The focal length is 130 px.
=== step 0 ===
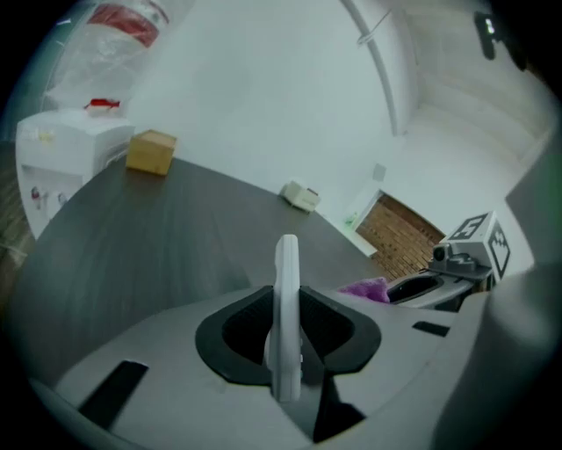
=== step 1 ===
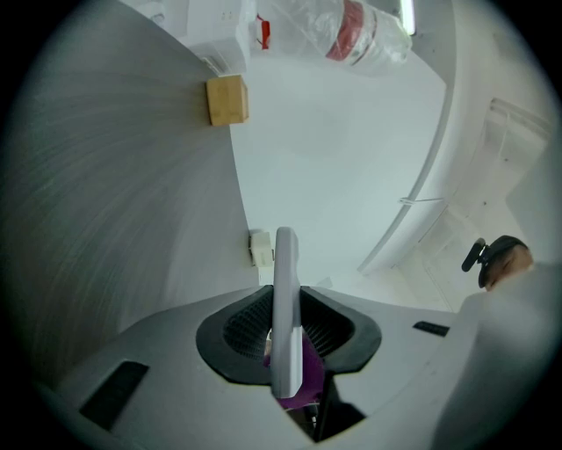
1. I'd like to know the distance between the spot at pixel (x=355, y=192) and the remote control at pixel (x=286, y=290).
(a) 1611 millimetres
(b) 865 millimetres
(b)
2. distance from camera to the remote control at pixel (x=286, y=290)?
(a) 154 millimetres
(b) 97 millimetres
(b)
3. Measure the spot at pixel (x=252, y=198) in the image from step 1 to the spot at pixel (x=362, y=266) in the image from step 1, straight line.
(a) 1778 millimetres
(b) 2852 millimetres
(a)
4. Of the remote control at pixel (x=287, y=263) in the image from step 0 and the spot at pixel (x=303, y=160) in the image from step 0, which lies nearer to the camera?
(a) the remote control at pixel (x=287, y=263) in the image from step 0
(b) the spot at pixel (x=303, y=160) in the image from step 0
(a)
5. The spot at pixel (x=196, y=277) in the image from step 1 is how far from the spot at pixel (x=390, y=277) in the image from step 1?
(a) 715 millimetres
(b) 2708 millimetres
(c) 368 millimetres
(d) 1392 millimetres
(b)
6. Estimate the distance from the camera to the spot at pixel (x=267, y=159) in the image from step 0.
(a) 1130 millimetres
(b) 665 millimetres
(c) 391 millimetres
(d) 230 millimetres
(b)
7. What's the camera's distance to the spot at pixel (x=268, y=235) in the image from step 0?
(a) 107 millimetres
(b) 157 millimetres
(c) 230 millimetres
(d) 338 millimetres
(d)
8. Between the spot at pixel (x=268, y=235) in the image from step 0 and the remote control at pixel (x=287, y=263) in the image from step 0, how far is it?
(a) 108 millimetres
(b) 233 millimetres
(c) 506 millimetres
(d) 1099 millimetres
(b)
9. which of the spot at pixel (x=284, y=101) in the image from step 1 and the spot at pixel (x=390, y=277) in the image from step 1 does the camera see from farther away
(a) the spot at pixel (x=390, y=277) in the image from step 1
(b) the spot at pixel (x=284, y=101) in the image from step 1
(a)
